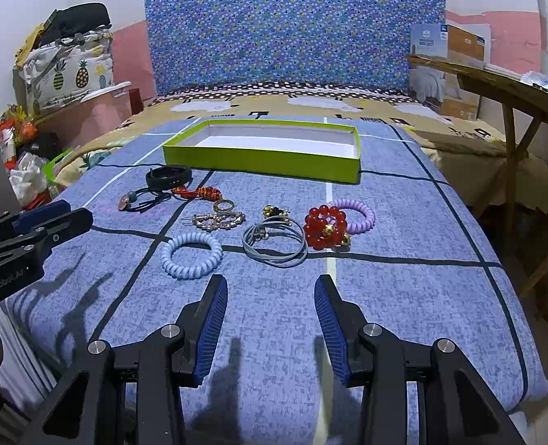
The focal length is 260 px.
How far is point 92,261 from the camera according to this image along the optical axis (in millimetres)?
195

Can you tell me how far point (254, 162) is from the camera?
0.32m

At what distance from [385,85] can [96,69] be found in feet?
5.39

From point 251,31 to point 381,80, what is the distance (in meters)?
0.86

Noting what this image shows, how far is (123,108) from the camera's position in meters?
1.08

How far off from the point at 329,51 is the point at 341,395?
163.0 cm

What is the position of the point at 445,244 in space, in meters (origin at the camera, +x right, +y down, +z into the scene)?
(0.168, 0.022, 0.208)

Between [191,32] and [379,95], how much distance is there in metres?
1.22

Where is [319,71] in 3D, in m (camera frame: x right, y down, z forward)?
(0.285, -0.920, 1.344)

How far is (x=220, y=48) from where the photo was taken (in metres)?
1.27

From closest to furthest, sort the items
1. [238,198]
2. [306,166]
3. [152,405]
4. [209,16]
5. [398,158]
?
[152,405] < [238,198] < [306,166] < [398,158] < [209,16]

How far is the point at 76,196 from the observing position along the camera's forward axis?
0.982ft

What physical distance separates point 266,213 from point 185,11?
5.435 feet

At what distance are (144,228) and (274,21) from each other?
1516mm

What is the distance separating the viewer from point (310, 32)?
1.19 meters

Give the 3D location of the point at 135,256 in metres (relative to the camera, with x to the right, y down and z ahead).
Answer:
(-0.124, 0.031, 0.203)

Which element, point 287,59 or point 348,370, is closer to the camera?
point 348,370

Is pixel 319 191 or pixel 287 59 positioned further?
pixel 287 59

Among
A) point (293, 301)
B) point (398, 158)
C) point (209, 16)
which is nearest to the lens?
point (293, 301)

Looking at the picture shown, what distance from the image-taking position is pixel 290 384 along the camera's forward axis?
12.1cm

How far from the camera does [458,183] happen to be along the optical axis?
0.64 m

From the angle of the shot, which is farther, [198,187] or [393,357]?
[198,187]

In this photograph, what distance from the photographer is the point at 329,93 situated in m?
1.25
